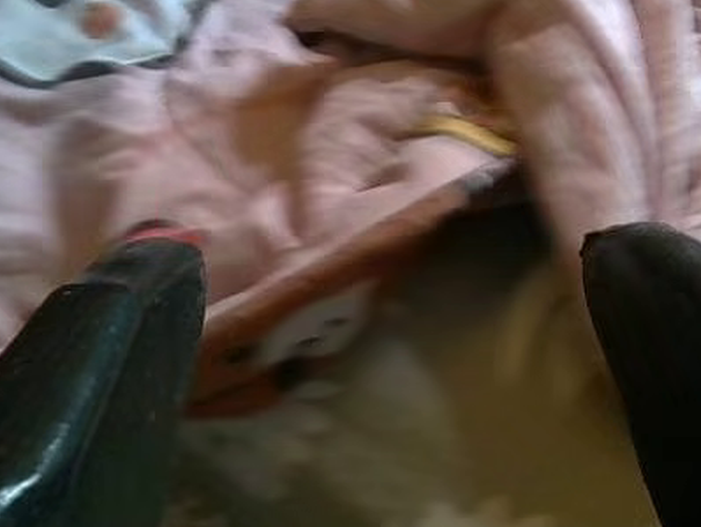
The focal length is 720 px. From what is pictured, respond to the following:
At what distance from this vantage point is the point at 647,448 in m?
0.086

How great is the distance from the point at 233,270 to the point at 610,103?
156mm

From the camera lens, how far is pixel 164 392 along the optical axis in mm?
81

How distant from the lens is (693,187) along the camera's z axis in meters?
0.279

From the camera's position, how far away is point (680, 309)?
75 millimetres

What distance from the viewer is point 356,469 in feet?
0.904

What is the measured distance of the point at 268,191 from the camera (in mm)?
288

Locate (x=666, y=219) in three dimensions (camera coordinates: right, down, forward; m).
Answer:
(0.123, -0.017, 0.270)

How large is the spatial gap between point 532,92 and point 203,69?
0.195m

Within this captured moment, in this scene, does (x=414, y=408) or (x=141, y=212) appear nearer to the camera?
(x=414, y=408)

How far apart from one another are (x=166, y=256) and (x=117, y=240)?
0.772 feet

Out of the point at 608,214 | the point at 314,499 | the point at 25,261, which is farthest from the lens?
the point at 25,261

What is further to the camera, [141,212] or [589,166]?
[141,212]

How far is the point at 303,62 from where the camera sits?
0.380 meters

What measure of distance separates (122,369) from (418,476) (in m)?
0.214

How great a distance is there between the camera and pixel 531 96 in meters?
0.267

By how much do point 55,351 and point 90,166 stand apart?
0.983 ft

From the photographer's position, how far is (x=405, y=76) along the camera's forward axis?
302 mm

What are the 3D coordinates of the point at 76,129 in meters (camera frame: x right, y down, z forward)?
(-0.138, -0.068, 0.362)

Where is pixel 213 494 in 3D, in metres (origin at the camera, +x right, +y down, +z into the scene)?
(-0.066, 0.111, 0.343)

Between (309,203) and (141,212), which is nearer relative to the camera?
(309,203)

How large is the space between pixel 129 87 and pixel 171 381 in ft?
1.061

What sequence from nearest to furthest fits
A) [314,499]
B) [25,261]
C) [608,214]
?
[608,214], [314,499], [25,261]
